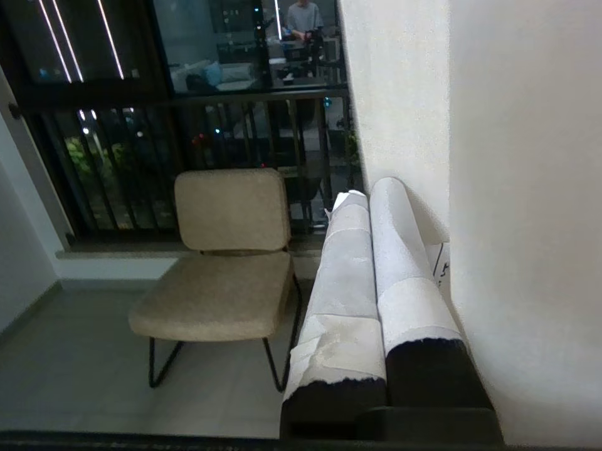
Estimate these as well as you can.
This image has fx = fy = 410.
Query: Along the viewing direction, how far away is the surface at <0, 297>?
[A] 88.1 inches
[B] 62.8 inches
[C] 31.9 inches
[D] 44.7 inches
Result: A
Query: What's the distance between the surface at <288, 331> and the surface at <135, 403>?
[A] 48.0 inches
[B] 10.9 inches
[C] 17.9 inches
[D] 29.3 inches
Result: D
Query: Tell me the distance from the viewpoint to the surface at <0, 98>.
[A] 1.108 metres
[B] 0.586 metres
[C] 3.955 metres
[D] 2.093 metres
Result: D
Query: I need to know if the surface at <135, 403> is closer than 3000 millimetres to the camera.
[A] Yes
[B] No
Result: A
